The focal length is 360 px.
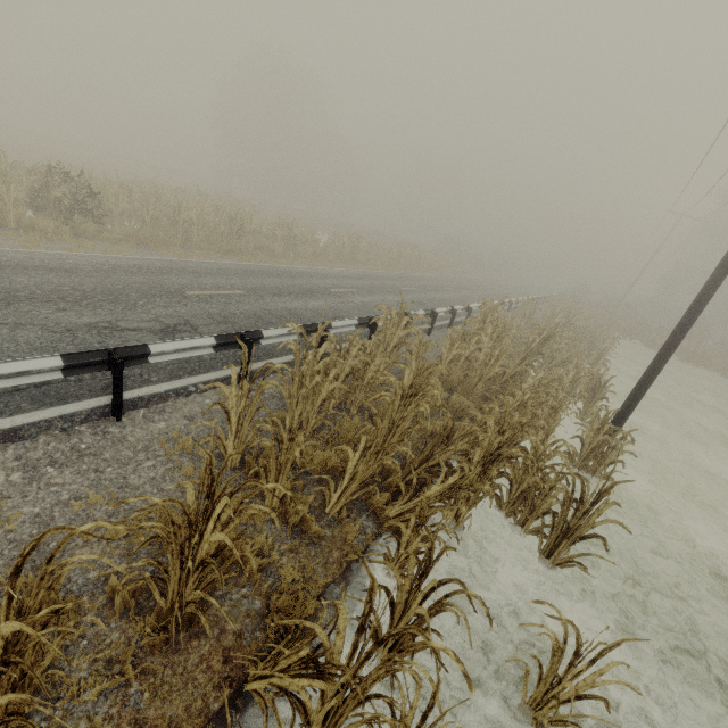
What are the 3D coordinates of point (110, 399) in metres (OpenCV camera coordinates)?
(-3.44, 0.49, 4.94)

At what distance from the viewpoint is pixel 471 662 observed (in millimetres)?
3842

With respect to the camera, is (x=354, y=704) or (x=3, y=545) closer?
(x=354, y=704)

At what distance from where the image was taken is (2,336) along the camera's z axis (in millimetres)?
5383

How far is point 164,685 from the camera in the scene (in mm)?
2639

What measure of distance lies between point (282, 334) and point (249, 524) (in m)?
3.84

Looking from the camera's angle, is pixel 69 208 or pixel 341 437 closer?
pixel 341 437

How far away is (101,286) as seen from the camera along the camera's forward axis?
26.5 ft

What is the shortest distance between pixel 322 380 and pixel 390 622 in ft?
9.74

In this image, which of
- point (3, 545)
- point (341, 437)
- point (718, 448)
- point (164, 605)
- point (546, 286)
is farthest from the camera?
point (546, 286)

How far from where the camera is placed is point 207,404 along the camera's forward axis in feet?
18.6

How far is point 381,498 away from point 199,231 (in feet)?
50.6

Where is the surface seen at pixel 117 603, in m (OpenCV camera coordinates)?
(-1.92, 1.87, 2.84)

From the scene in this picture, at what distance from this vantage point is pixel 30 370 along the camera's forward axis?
397cm

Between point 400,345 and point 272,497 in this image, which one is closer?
point 272,497

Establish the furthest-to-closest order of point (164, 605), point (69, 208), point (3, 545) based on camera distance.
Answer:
point (69, 208) → point (3, 545) → point (164, 605)

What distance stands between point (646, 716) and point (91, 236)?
17.0 metres

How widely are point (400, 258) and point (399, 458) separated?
2627 centimetres

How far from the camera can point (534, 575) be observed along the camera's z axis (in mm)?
5172

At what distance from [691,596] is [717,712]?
6.42ft

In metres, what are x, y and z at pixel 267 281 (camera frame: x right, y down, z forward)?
(-3.32, -2.85, 12.56)

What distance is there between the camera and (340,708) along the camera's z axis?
251cm
